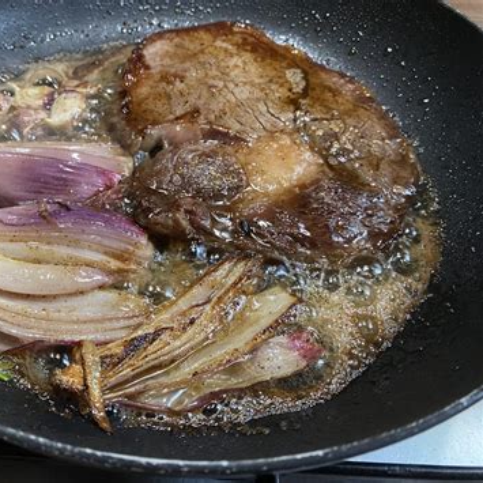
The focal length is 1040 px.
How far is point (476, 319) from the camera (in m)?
0.40
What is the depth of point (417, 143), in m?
0.47
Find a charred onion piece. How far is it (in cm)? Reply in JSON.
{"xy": [192, 340], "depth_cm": 38.3}
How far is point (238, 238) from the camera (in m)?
0.41
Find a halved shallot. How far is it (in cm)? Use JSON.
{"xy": [36, 274], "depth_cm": 39.0}
